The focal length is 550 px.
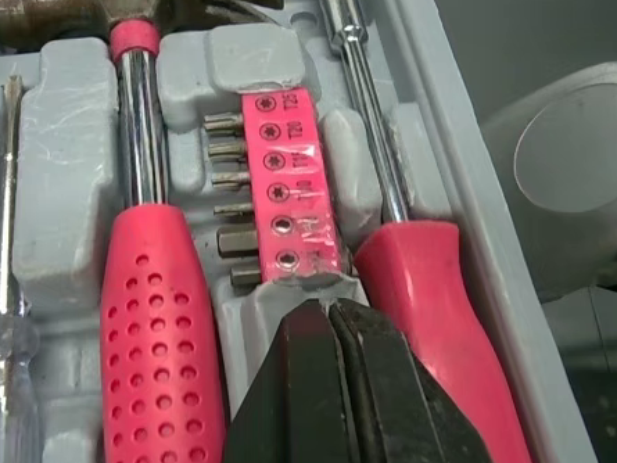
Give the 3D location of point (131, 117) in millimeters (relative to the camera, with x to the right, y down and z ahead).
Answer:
(-39, -25, 118)

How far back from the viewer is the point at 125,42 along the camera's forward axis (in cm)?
12.5

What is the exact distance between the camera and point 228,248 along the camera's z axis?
4.29 inches

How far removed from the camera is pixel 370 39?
0.461 feet

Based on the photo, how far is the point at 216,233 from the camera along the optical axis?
11.2 centimetres

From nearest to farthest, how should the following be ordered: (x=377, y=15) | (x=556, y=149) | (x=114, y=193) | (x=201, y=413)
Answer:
(x=201, y=413)
(x=114, y=193)
(x=377, y=15)
(x=556, y=149)

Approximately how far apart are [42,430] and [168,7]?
101 millimetres

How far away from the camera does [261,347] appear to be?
9.5 cm

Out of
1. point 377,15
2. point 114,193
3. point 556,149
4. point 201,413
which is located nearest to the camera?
point 201,413

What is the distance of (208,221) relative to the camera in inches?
4.64

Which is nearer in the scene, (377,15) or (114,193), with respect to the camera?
(114,193)

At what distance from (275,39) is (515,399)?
3.62 inches

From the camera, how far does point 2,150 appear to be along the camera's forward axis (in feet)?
0.37

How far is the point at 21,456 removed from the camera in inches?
3.52

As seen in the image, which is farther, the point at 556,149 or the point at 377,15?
the point at 556,149

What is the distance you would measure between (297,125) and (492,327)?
0.189ft

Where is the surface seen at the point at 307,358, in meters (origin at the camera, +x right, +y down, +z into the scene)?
(0.000, 0.017, 0.072)

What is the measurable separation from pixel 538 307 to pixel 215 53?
0.09 m

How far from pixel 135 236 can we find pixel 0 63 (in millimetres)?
59

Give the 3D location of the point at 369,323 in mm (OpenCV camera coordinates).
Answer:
(9, 14, 83)

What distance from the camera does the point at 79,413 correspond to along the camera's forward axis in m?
0.10

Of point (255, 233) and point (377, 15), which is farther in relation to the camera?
point (377, 15)
